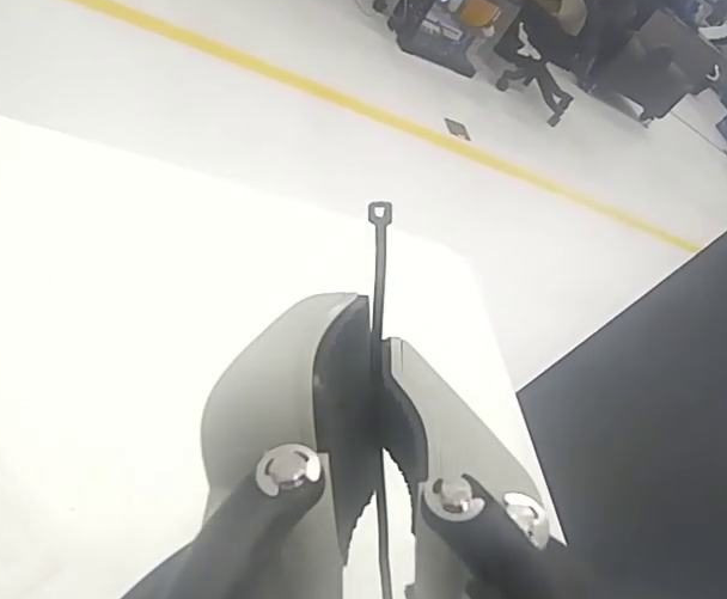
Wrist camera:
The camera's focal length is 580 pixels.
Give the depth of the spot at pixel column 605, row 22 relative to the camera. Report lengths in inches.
142.7 in

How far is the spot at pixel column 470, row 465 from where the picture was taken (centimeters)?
9.5 cm

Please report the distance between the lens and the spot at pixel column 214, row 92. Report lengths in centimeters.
188.3 cm

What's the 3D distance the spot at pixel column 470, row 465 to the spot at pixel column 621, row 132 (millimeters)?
4303 mm

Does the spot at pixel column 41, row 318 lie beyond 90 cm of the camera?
No

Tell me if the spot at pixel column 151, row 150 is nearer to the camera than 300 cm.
Yes

